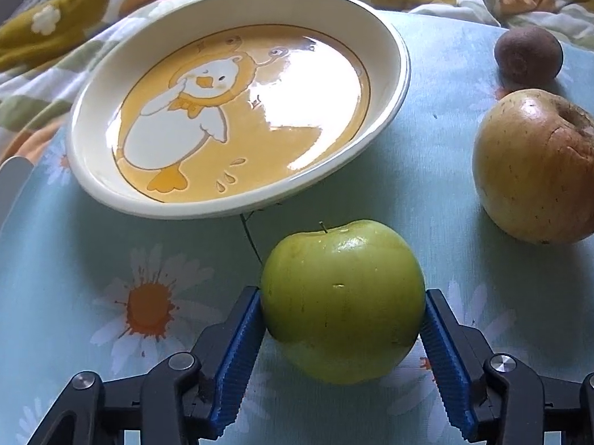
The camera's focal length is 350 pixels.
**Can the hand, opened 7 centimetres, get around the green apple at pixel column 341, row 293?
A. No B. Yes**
B.

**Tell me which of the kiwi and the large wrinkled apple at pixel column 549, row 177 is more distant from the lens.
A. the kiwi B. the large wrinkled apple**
A.

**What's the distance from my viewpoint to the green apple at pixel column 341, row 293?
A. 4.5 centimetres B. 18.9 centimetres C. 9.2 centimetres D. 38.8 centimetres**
C.

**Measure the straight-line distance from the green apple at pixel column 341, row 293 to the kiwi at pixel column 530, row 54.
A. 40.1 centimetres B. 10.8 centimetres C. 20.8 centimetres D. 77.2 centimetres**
C.

